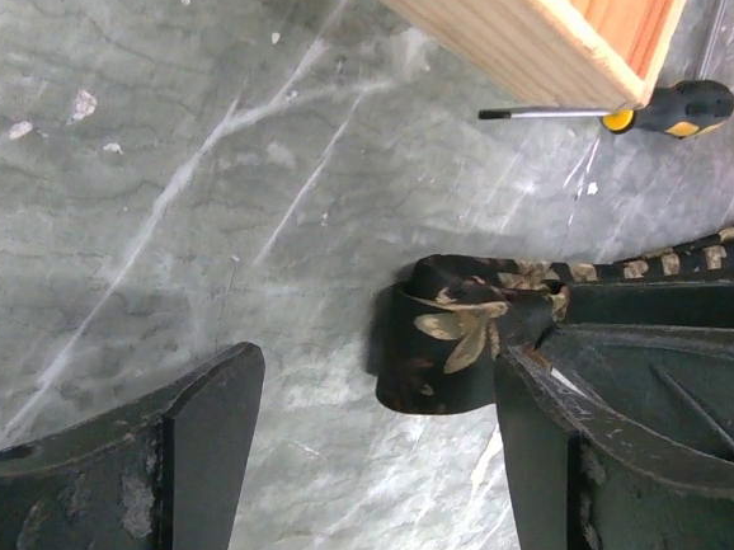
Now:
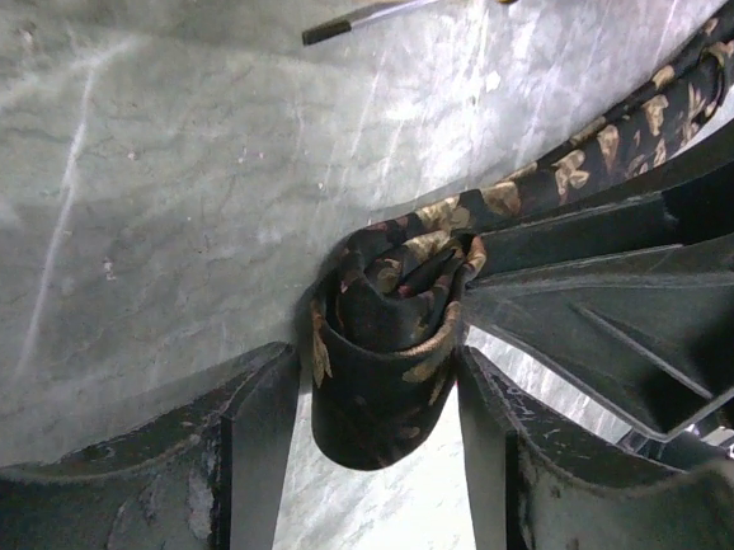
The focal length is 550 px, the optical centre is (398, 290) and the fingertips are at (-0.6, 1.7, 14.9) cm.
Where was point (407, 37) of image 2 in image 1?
[542, 136]
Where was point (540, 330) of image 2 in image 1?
[616, 386]
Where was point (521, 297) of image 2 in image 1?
[605, 347]
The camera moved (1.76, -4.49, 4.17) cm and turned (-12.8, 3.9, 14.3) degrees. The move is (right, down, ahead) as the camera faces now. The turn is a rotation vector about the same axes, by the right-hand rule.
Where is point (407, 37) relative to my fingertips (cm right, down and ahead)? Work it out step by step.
Same point in image 1: (542, 136)
Lens distortion: small
Corrected for the turn = (542, 136) rotated by (12.8, -3.9, -14.3) degrees = (453, -34)
Disparity in y = -34 - 37 = -71 px
Pixels from centre = -34 - 290 = -324 px
Depth = (focal length * move down - pixels from centre * move ahead) / disparity = (550 * (-4.49) - (-324) * 4.17) / (-71) = (-2469.5 - (-1351.08)) / (-71) = -1118.42 / (-71) = 15.8 cm
Right of the camera = (x - centre x) * depth / focal length = (407 - 398) * 15.8 / 550 = 0.3 cm
Down from the camera = (y - centre y) * depth / focal length = (37 - 290) * 15.8 / 550 = -7.3 cm
From the fingertips = (right, down, depth) - fingertips = (0.3, -7.3, 15.8) - (-0.6, 1.7, 14.9) = (0.9, -9.0, 0.9) cm
Is that point where the fingertips would close? no
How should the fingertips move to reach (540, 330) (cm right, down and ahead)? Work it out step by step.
Same point in image 1: (616, 386)
Lens distortion: small
Corrected for the turn = (616, 386) rotated by (12.8, -3.9, -14.3) degrees = (575, 212)
Disparity in y = 212 - 330 = -118 px
Pixels from centre = 212 - 290 = -78 px
Depth = (focal length * move down - pixels from centre * move ahead) / disparity = (550 * (-4.49) - (-78) * 4.17) / (-118) = (-2469.5 - (-325.26)) / (-118) = -2144.24 / (-118) = 18.2 cm
Right of the camera = (x - centre x) * depth / focal length = (540 - 398) * 18.2 / 550 = 4.7 cm
Down from the camera = (y - centre y) * depth / focal length = (330 - 290) * 18.2 / 550 = 1.3 cm
From the fingertips = (right, down, depth) - fingertips = (4.7, 1.3, 18.2) - (-0.6, 1.7, 14.9) = (5.3, -0.4, 3.3) cm
Is that point where the fingertips would close? no
